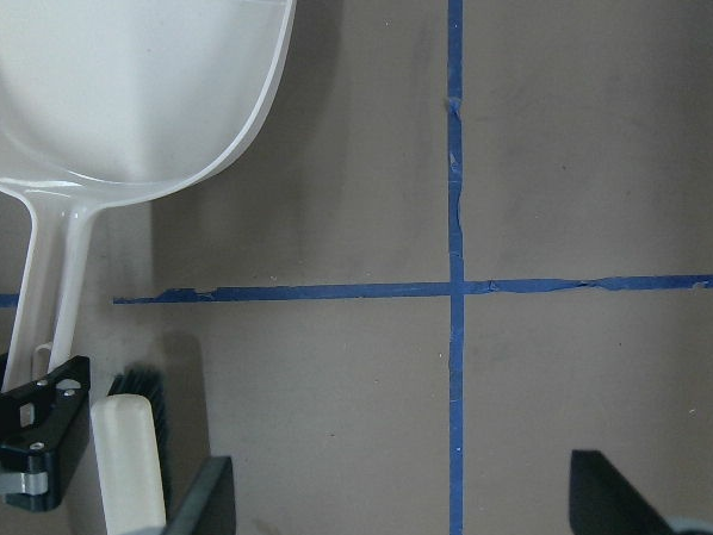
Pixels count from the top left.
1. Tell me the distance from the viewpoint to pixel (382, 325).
40.8cm.
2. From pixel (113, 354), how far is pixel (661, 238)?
40.9cm.
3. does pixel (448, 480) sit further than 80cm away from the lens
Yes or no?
No.
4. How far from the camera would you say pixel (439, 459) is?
42.1cm.
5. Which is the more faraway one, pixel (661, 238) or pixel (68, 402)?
Pixel (661, 238).
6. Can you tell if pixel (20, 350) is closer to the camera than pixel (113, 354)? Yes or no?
Yes.
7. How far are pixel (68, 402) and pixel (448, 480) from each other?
27.8cm.
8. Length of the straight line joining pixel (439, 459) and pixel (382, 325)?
11.2cm.
